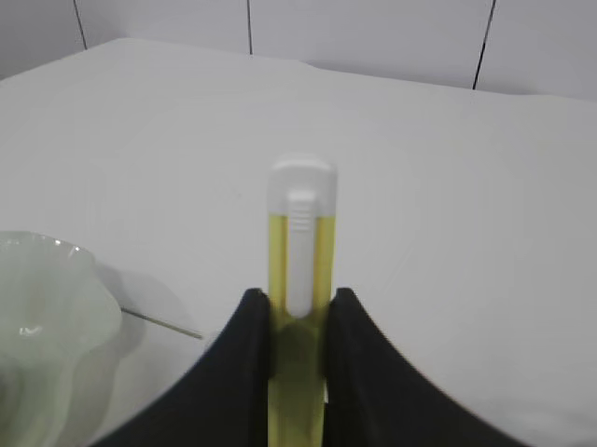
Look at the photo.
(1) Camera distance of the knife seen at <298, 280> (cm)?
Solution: 10.5 centimeters.
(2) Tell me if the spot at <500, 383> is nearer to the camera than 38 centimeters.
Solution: Yes.
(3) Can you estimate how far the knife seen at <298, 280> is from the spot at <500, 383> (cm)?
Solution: 24.2 centimeters.
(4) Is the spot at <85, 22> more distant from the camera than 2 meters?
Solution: No.
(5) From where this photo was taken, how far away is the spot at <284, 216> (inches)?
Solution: 4.0 inches.
